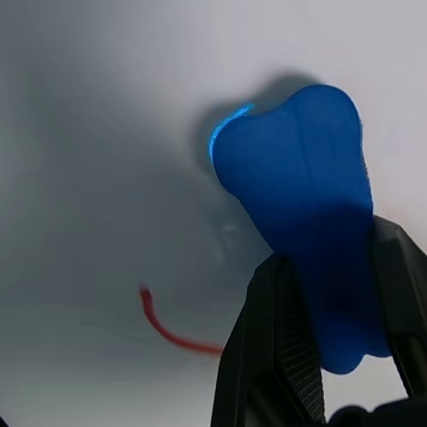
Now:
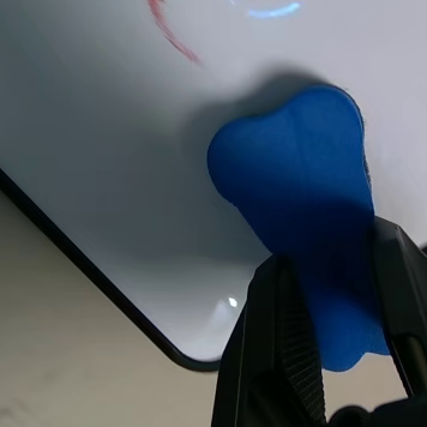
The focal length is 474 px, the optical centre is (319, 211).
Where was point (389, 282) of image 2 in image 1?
on the gripper
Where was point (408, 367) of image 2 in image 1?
on the gripper
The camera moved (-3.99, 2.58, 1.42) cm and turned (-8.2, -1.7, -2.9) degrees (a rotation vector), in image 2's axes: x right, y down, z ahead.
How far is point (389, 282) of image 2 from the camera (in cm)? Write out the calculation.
Match in image 1: it moves with the camera, so can't triangulate
Depth ≈ 9.8 cm
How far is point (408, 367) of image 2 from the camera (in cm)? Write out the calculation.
Match in image 1: it moves with the camera, so can't triangulate
Depth ≈ 8.3 cm
